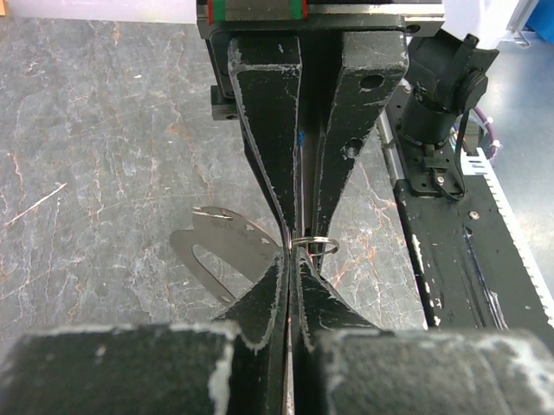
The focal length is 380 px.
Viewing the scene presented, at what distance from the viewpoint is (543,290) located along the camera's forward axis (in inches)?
14.22

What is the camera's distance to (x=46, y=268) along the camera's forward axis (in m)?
0.360

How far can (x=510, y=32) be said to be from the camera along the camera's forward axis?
0.662 m

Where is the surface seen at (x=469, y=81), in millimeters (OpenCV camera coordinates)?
(193, -126, 364)

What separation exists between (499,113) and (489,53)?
8.10 inches

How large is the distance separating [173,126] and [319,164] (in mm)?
371

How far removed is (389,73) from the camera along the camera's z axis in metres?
0.113

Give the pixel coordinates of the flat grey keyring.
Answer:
[216,246]

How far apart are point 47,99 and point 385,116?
44.5 cm

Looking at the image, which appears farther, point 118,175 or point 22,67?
point 22,67

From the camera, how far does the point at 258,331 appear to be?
2.93 inches

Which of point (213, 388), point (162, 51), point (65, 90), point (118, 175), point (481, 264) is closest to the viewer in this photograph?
point (213, 388)

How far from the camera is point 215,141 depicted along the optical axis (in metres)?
0.467

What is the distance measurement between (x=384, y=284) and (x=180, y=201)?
231 mm

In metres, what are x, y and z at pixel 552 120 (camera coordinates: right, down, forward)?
(0.400, -0.126, 0.520)

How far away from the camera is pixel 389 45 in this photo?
0.112m

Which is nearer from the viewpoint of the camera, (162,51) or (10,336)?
(10,336)

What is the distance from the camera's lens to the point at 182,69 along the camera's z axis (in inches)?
21.68
